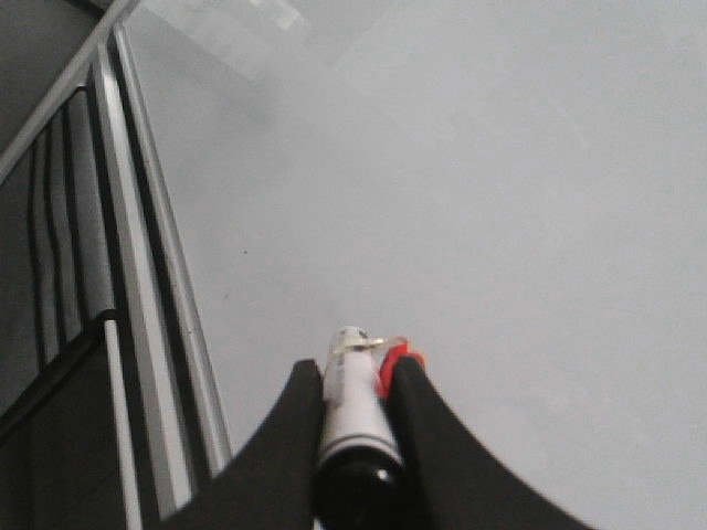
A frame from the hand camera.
the spot at pixel <193, 31> z-depth (centimetres):
57
the spot at pixel <250, 509> to the spot at pixel <30, 356> straight line (centimetres):
58
range the spot at pixel <50, 254> to the spot at pixel <358, 211> (centimetres):
42
